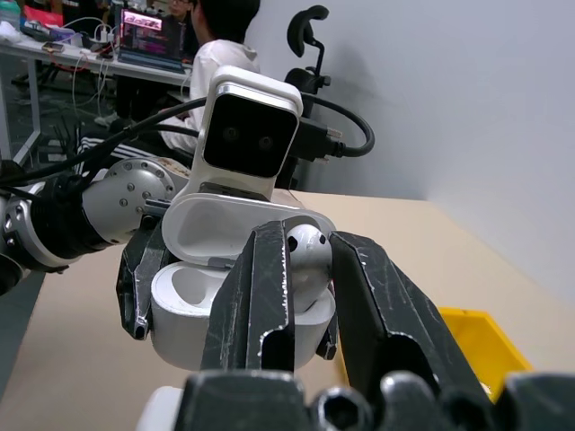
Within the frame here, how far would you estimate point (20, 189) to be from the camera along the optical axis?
0.26 m

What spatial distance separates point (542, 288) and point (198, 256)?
0.73 metres

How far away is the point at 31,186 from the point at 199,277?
0.20 metres

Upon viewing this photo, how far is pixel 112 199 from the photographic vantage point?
249 mm

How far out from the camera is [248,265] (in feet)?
0.24

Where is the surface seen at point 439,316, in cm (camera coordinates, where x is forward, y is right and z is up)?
(6.7, 3.0, -1.9)

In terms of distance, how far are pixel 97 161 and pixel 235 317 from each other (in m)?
0.22

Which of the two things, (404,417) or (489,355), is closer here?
(404,417)

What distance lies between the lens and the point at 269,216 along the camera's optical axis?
142mm

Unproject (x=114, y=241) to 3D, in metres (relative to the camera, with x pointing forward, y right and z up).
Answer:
(0.268, -0.129, -0.021)

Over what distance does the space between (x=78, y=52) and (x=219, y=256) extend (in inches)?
71.96

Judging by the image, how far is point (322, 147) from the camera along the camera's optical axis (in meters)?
0.20

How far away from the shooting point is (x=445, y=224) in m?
0.79

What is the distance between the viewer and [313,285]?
0.10m

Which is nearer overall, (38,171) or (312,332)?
(312,332)

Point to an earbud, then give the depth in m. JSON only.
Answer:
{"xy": [305, 255], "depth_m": 0.096}

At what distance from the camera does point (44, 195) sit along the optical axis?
24.9 centimetres

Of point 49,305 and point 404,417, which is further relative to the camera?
point 49,305
